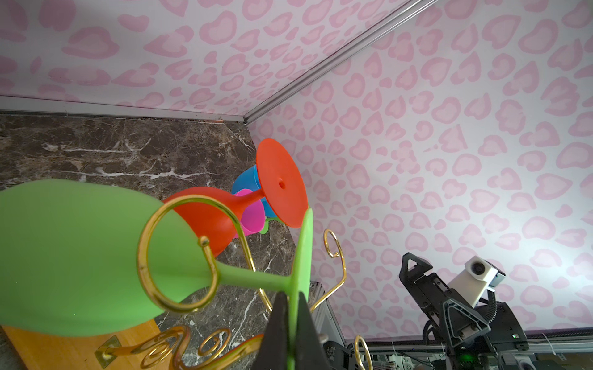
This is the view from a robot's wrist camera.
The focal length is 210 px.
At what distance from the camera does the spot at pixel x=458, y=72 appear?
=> I'd estimate 596 millimetres.
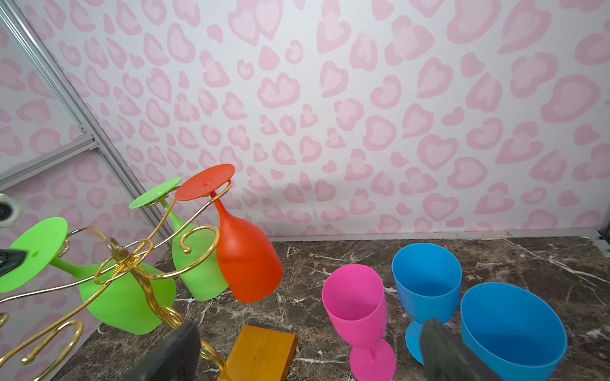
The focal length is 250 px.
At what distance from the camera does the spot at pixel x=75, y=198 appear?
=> I'd estimate 707 millimetres.
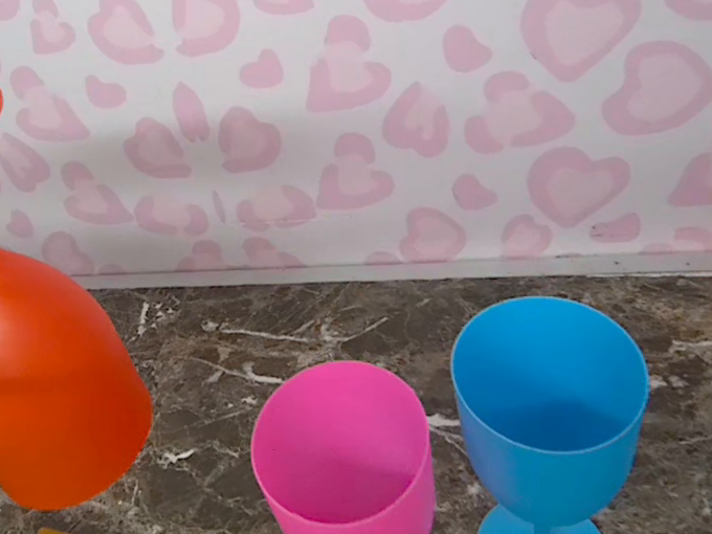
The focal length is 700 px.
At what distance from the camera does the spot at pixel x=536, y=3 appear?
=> I'd estimate 507 millimetres.
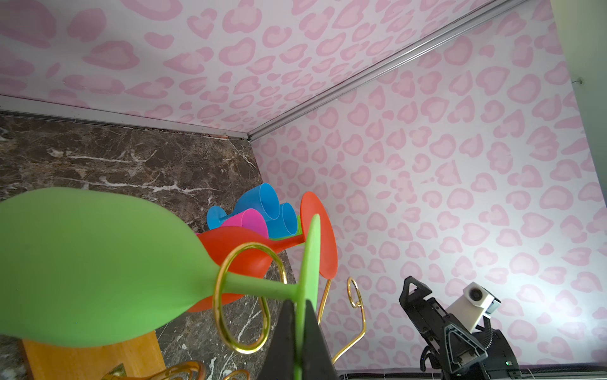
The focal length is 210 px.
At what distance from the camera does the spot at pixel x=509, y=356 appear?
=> I'd estimate 379 millimetres.
